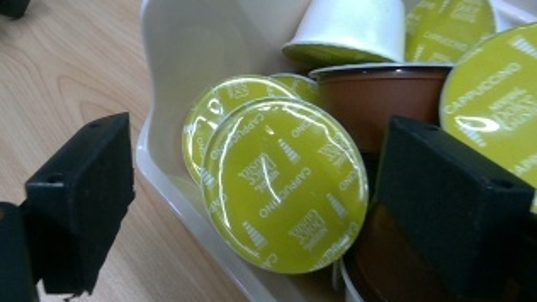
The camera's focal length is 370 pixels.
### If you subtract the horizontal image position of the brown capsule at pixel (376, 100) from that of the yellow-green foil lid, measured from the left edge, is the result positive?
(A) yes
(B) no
(B) no

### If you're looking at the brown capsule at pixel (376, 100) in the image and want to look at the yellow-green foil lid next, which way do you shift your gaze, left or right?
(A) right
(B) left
(B) left

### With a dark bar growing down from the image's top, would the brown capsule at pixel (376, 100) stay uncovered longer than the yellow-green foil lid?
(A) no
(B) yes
(A) no

